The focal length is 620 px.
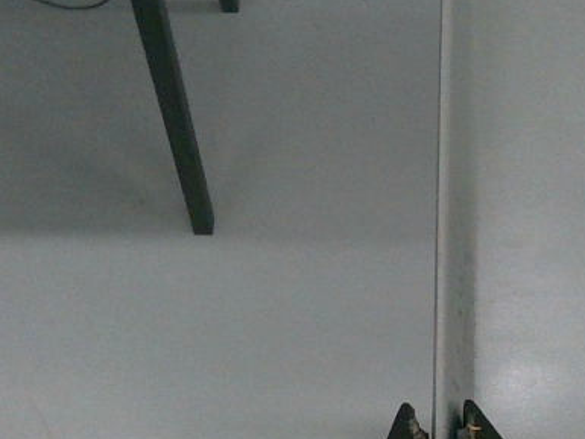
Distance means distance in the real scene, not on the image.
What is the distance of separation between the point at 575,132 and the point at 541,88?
12 mm

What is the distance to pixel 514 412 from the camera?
10.1 cm

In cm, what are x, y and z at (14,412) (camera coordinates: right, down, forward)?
(-43.3, 30.5, 99.6)

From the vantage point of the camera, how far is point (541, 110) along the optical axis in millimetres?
124

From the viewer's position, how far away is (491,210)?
0.399 ft

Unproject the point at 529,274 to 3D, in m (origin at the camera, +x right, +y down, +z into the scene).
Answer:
(0.045, 0.010, 0.111)

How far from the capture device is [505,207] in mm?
121

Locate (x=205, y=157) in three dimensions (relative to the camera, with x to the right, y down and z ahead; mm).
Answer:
(-158, -114, 1200)

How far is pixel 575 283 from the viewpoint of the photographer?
108mm

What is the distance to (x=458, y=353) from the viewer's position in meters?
0.102

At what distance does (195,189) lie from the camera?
1.049m

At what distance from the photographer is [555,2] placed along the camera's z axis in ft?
0.437

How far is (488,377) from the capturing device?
103 mm
